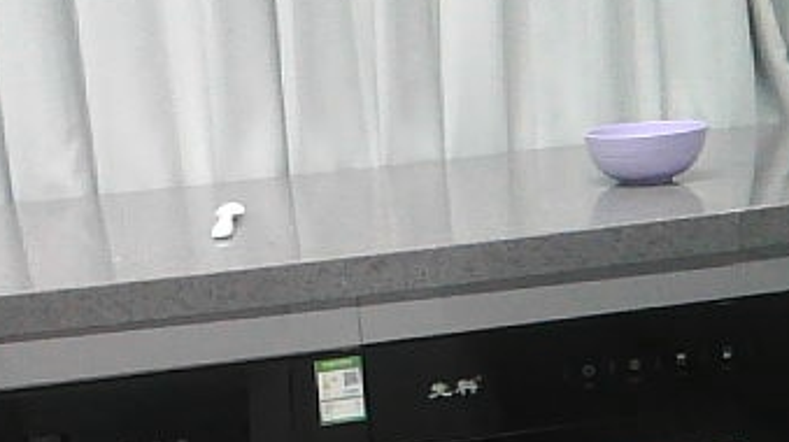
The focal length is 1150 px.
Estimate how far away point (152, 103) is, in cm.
162.2
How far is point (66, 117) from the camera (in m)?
1.606
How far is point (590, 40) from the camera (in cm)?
165.0
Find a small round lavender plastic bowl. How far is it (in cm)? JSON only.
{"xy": [643, 152], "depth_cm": 123.5}
